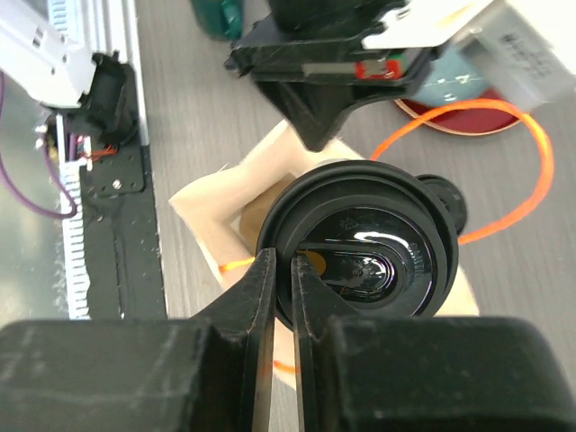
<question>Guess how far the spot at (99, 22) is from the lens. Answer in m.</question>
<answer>About 0.540 metres</answer>
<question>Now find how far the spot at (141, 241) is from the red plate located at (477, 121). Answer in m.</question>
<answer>About 0.543 metres</answer>
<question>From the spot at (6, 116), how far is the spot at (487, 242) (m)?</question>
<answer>About 0.740 metres</answer>
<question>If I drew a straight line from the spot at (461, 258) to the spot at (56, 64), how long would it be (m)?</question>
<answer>About 0.559 metres</answer>
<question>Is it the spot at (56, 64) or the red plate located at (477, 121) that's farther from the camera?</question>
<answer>The red plate located at (477, 121)</answer>
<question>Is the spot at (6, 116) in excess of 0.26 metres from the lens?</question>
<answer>Yes</answer>
